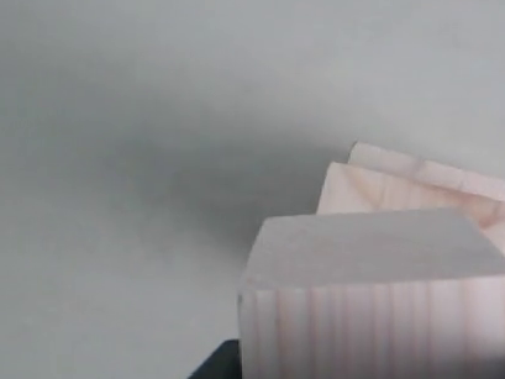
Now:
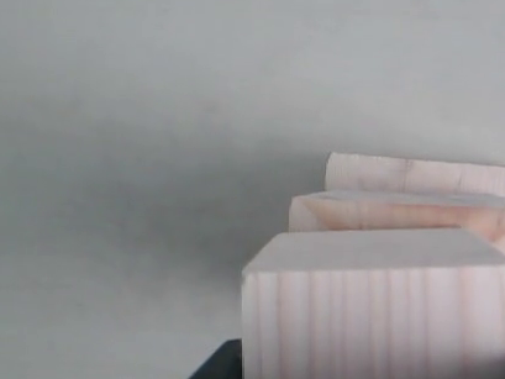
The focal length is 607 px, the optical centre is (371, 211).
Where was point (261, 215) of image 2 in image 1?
[276, 191]
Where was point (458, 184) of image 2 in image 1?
[461, 186]
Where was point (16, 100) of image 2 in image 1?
[72, 51]
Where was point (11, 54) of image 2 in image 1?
[76, 9]
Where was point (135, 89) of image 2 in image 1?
[183, 60]
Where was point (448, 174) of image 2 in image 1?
[454, 176]
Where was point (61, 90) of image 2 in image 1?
[115, 49]
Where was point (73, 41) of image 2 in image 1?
[135, 8]
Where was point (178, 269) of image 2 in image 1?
[192, 227]
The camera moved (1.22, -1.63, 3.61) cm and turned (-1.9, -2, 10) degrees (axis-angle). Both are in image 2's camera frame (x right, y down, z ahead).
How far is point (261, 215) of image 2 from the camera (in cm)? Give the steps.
In image 1: (276, 191)
Lens distortion: small
Corrected for the turn = (276, 191) rotated by (1.9, 2, -10) degrees = (294, 186)
Parallax in x = 294 − 261 = 33 px
Pixels from centre = 294 − 371 = -77 px
Depth = (focal length × move right − pixels from centre × move ahead) ÷ parallax = (607 × 1.22 − (-77) × 3.61) ÷ 33 = (740.54 − (-277.97)) ÷ 33 = 1018.51 ÷ 33 = 30.9 cm
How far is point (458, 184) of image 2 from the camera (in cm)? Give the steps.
In image 1: (461, 186)
Lens distortion: small
Corrected for the turn = (461, 186) rotated by (1.9, 2, -10) degrees = (475, 148)
Parallax in y = 148 − 184 = -36 px
Pixels from centre = 148 − 211 = -63 px
Depth = (focal length × move down − pixels from centre × move ahead) ÷ parallax = (607 × (-1.63) − (-63) × 3.61) ÷ (-36) = (-989.41 − (-227.43)) ÷ (-36) = -761.98 ÷ (-36) = 21.2 cm
